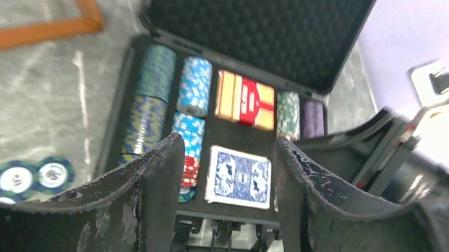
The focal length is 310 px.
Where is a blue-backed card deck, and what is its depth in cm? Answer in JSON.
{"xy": [238, 181], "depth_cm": 39.1}
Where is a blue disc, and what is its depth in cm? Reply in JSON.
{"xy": [56, 170], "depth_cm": 33.8}
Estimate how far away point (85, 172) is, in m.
0.355
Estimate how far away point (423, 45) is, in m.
0.673
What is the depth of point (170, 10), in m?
0.413
